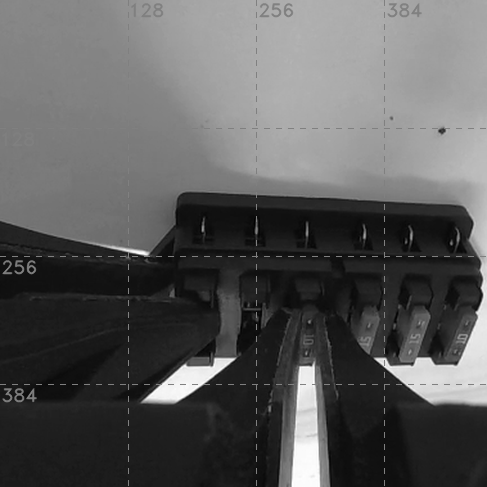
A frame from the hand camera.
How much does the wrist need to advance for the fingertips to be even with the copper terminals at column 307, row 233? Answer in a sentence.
Moving straight along its axis, the tool tip reaches the level of the copper terminals at column 307, row 233 after 2.2 centimetres.
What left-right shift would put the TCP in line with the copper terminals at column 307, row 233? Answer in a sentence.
The lateral offset of the copper terminals at column 307, row 233 from the gripper fingertips is 0.3 centimetres to the right.
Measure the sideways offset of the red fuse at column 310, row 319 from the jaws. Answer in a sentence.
In the left-right direction, the red fuse at column 310, row 319 is displaced from the claw by 0.4 centimetres to the right.
